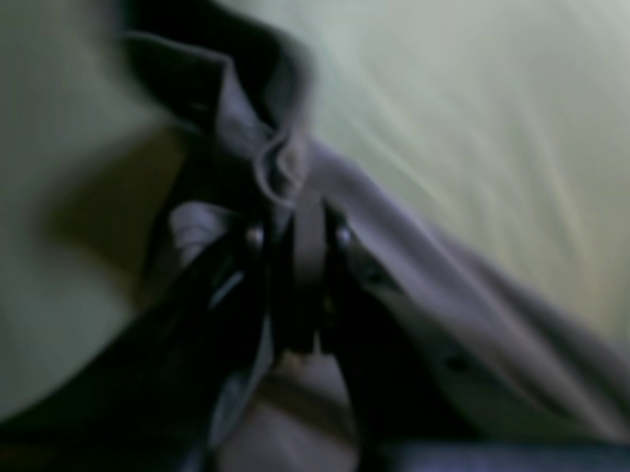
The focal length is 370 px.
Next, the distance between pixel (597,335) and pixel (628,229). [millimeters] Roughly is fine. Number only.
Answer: 83
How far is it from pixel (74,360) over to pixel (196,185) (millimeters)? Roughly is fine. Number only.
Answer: 93
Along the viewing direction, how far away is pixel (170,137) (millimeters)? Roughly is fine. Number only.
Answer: 174
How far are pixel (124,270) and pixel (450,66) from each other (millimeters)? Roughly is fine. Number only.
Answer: 217
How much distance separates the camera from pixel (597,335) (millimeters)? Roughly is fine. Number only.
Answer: 234
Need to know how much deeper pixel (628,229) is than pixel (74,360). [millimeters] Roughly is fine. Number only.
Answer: 116
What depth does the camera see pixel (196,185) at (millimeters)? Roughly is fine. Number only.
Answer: 171
